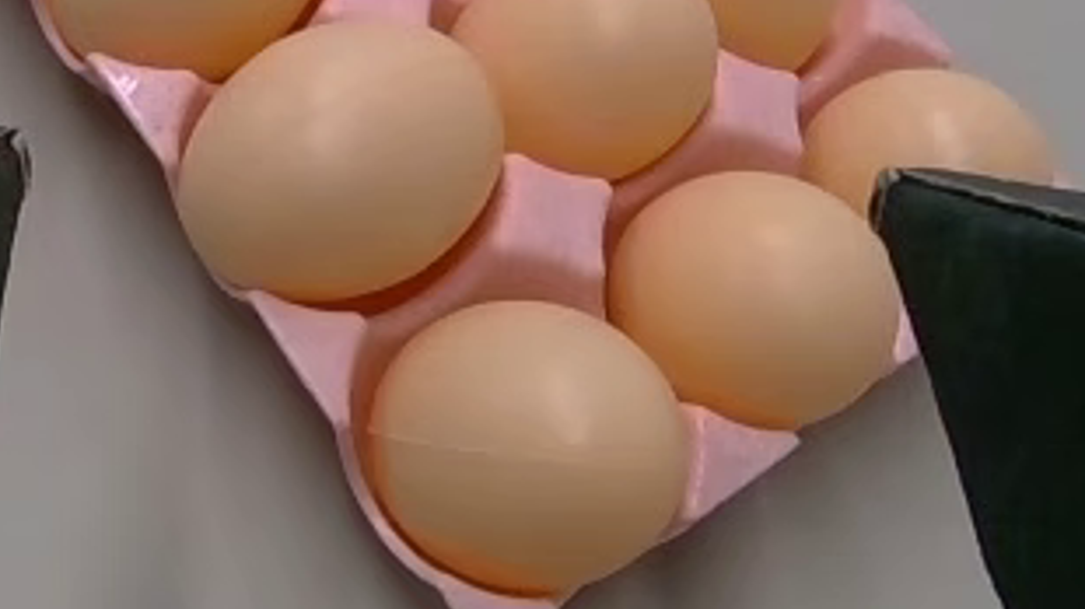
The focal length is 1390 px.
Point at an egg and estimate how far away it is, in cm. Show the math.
Pixel: (526, 456)
Edges: (389, 514), (662, 378)
Size in the image = sqrt((662 - 389)**2 + (514 - 378)**2) = 305 px
Real size ~ 4.0 cm
Distance = focal length * real size / size in the image = 1390 * 4.0 / 305 = 18.2 cm
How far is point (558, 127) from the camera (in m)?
0.210
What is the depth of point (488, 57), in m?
0.215
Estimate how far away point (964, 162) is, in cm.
21.4
